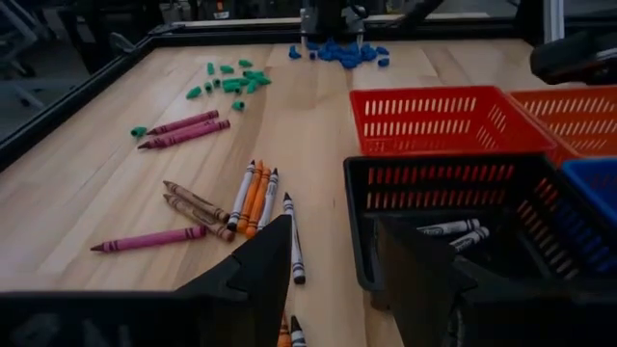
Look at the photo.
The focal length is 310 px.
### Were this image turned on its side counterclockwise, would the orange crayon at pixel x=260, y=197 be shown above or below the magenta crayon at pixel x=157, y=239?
above

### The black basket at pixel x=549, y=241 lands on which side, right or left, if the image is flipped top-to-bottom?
right

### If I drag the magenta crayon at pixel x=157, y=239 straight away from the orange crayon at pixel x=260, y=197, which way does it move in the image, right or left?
left

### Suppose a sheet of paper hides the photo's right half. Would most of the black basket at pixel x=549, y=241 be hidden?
yes

